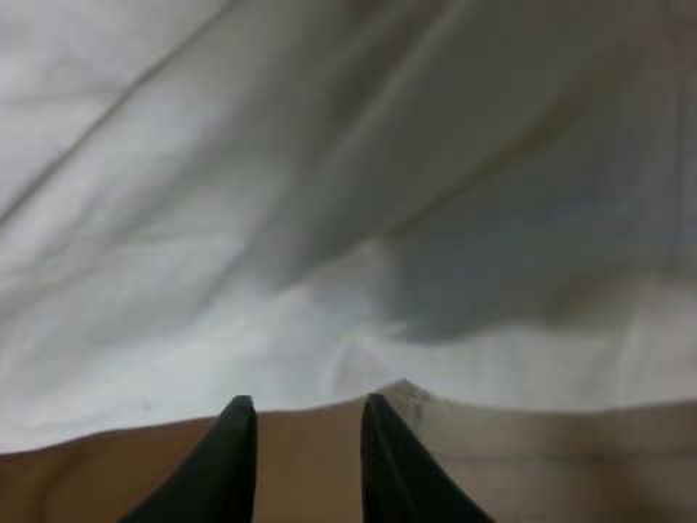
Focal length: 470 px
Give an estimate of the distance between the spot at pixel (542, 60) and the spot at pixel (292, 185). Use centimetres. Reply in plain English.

Measured point to point, the spot at pixel (542, 60) and the spot at pixel (292, 185) are 6.6 centimetres apart.

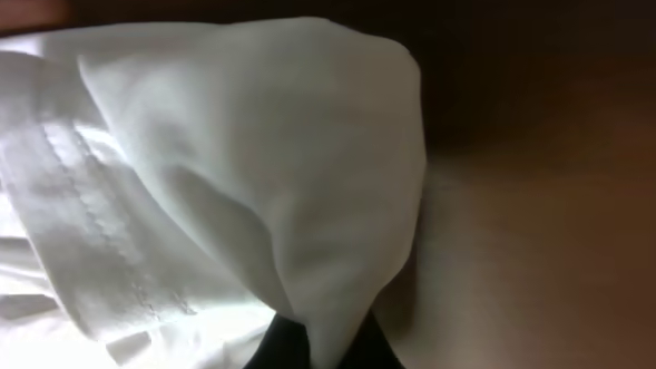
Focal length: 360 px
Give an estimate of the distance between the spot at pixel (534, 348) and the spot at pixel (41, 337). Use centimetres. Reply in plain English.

Measured point to point, the spot at pixel (534, 348) and the spot at pixel (41, 337) are 21.7 centimetres apart.

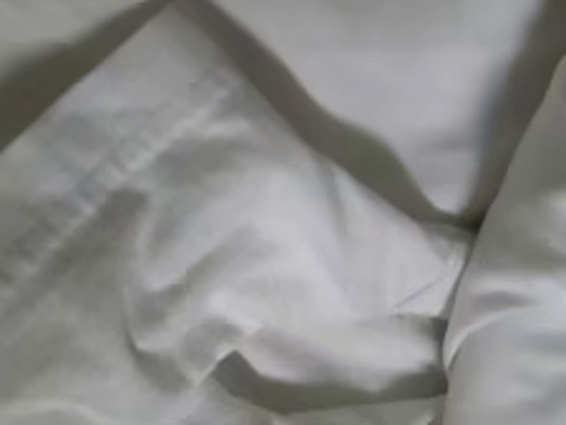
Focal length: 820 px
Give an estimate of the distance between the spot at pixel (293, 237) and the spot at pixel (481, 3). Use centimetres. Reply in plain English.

Measured point to point, the spot at pixel (293, 237) and the spot at pixel (481, 3) are 6.6 centimetres apart.

